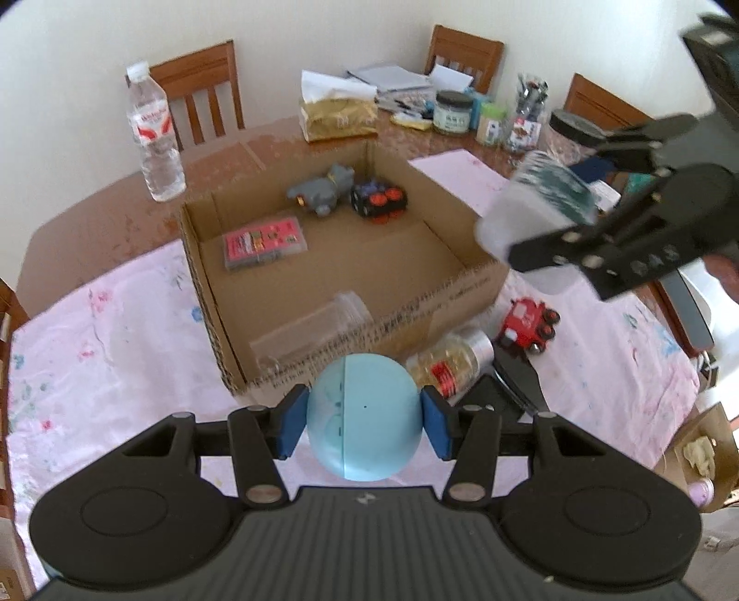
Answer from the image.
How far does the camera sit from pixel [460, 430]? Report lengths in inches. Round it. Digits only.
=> 4
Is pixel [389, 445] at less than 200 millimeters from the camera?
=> Yes.
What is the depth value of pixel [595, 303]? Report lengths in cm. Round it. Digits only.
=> 34
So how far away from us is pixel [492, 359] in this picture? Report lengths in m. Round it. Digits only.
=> 0.27
